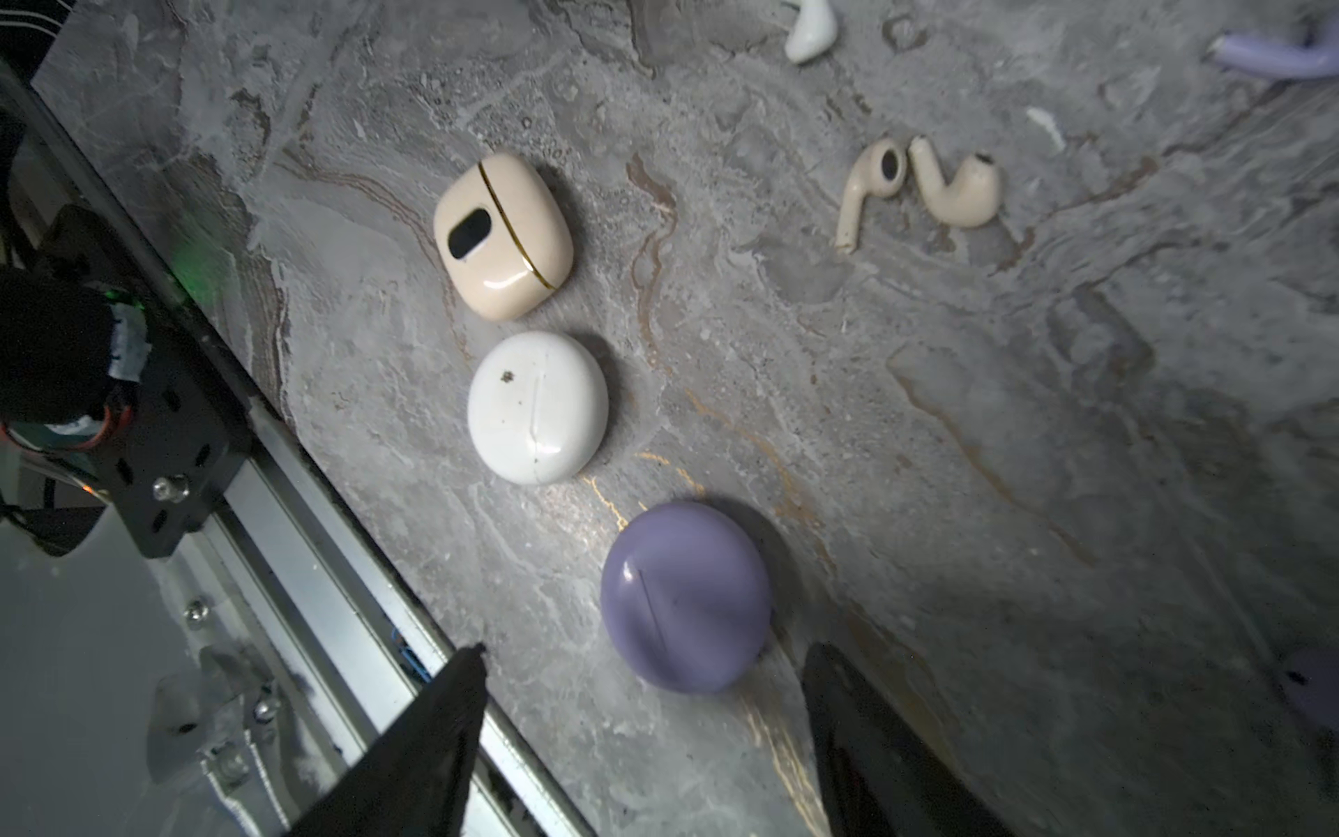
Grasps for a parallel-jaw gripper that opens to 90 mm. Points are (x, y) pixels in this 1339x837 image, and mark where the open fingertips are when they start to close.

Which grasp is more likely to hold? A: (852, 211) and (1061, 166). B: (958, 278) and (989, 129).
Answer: B

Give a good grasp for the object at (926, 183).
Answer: [[900, 282], [1027, 123]]

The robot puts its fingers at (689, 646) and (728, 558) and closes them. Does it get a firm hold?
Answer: No

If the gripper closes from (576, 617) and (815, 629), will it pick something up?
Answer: Yes

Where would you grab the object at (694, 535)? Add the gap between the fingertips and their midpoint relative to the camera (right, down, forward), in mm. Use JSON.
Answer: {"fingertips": [[611, 498], [777, 690]], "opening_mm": 71, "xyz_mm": [13, 52, 143]}

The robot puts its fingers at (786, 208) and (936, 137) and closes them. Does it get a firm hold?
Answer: Yes

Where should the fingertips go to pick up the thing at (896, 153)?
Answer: [[826, 160], [907, 230]]

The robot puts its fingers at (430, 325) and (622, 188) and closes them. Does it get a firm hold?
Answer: Yes

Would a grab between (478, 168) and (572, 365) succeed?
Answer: No

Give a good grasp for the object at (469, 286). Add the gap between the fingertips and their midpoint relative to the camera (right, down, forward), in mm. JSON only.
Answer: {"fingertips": [[448, 296], [591, 197]], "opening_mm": 66, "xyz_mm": [-48, -56, 175]}

